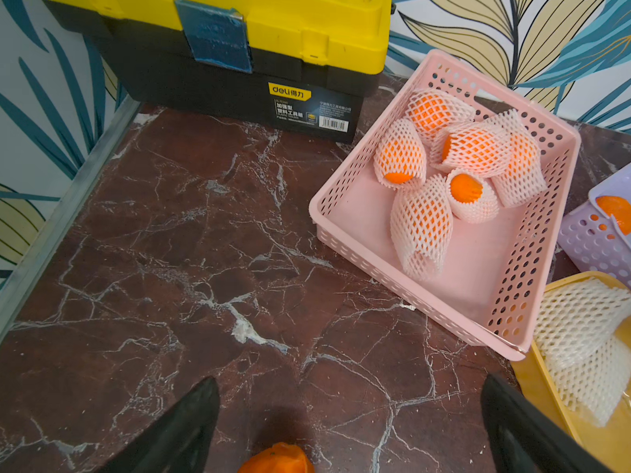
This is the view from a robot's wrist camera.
Suppose the gripper slides to the right. Is it moving toward the yellow label? Write 1 for yes and 0 for no. Answer: 0
With the white barcode sticker as the reference, is the pink basket at <480, 299> down or up on screen? Answer: down
what's the camera-frame offset from the yellow label at <283, 91> to the pink basket at <480, 299> (left/right, up/down, forward/back)? Answer: right by 0.259 metres, down by 0.253 metres, forward by 0.014 metres
Which way across the photo must the white barcode sticker be dragged so that it reaches the pink basket at <480, 299>? Answer right or left. Answer: right
